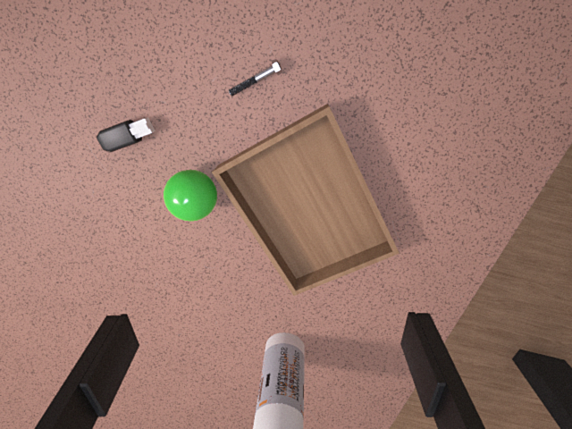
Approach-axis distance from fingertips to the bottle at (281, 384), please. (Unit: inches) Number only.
3.7
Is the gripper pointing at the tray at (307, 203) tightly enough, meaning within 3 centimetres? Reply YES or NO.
NO
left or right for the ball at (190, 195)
left
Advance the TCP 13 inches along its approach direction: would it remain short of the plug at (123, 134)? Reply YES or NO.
NO
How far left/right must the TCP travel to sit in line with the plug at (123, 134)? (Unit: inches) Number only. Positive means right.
-4.9
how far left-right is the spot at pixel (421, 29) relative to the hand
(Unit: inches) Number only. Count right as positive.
+3.9
